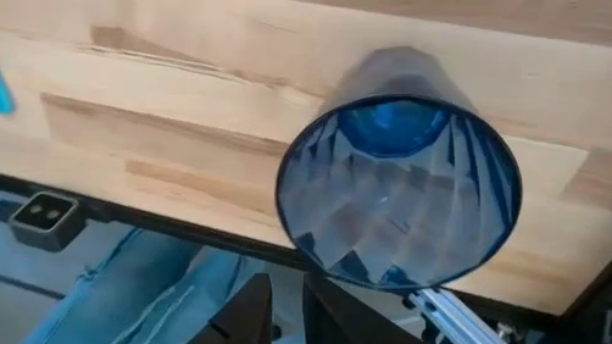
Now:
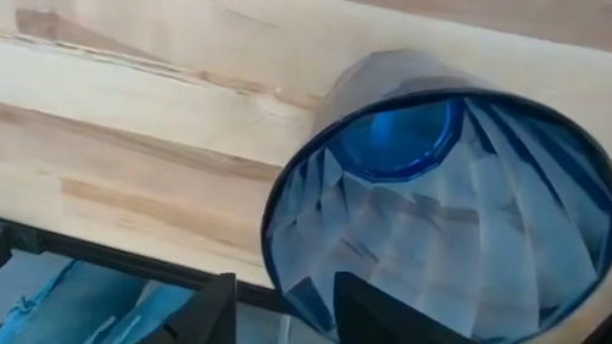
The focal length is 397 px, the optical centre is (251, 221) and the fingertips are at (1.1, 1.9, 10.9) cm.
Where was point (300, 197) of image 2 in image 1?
[308, 169]
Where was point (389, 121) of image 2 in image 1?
[390, 109]
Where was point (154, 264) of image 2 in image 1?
[199, 229]
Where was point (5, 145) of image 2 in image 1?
[83, 134]
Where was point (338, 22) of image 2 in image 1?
[347, 26]
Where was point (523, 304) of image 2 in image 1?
[471, 255]
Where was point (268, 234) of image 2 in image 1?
[281, 200]
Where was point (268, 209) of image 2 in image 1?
[279, 178]
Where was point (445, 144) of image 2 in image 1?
[438, 126]
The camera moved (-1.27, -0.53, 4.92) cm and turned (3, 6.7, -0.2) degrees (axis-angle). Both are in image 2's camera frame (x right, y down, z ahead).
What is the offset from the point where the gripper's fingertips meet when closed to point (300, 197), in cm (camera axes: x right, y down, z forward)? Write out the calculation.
Same point in image 1: (308, 169)
Lens distortion: small
Corrected for the turn = (308, 169) rotated by (-3, -6.7, 0.2) degrees = (261, 191)
Parallax in x = 261 - 300 = -39 px
Pixels from centre = 261 - 251 = 10 px
Depth = (focal length * move right - pixels from centre * move ahead) / parallax = (397 * (-1.27) - 10 * 4.92) / (-39) = (-504.19 - 49.2) / (-39) = -553.39 / (-39) = 14.2 cm
Right of the camera = (x - centre x) * depth / focal length = (300 - 251) * 14.2 / 397 = 1.8 cm
Down from the camera = (y - centre y) * depth / focal length = (197 - 221) * 14.2 / 397 = -0.9 cm
Offset = (right, down, depth) - fingertips = (1.8, -0.9, 14.2) - (1.1, 1.9, 10.9) = (0.7, -2.8, 3.3) cm
If I closed now, would that point be between the fingertips? no
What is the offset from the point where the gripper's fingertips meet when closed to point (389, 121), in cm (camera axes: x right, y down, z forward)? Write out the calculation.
Same point in image 1: (390, 109)
Lens distortion: small
Corrected for the turn = (390, 109) rotated by (-3, -6.7, 0.2) degrees = (339, 135)
Parallax in x = 339 - 389 = -50 px
Pixels from centre = 339 - 251 = 88 px
Depth = (focal length * move right - pixels from centre * move ahead) / parallax = (397 * (-1.27) - 88 * 4.92) / (-50) = (-504.19 - 432.96) / (-50) = -937.15 / (-50) = 18.7 cm
Right of the camera = (x - centre x) * depth / focal length = (389 - 251) * 18.7 / 397 = 6.5 cm
Down from the camera = (y - centre y) * depth / focal length = (121 - 221) * 18.7 / 397 = -4.7 cm
Offset = (right, down, depth) - fingertips = (6.5, -4.7, 18.7) - (1.1, 1.9, 10.9) = (5.4, -6.6, 7.8) cm
If I closed now, would that point be between the fingertips? no
